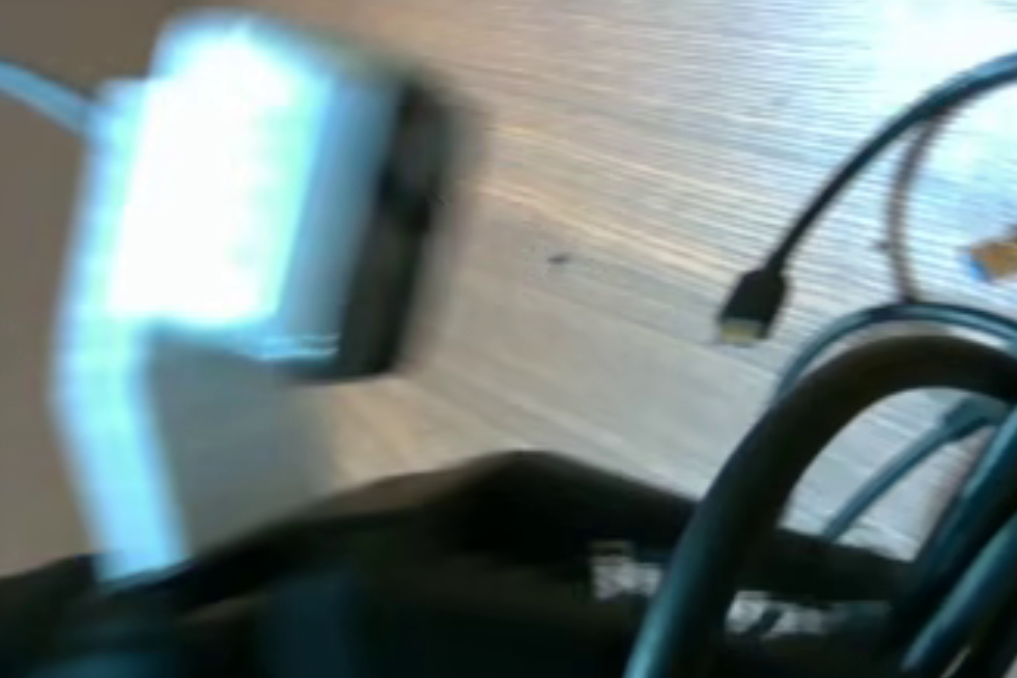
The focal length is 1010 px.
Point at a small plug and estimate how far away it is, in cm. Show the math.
Location: (751, 312)
Edges: (734, 342), (773, 264)
Span in the image = sqrt((773 - 734)^2 + (342 - 264)^2) = 87 px
Physical span ≈ 2.9 cm
Distance = focal length * physical span / span in the image = 1010 * 2.9 / 87 = 33.7 cm
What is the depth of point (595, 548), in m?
0.17
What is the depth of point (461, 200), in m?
0.47
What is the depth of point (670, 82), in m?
0.36
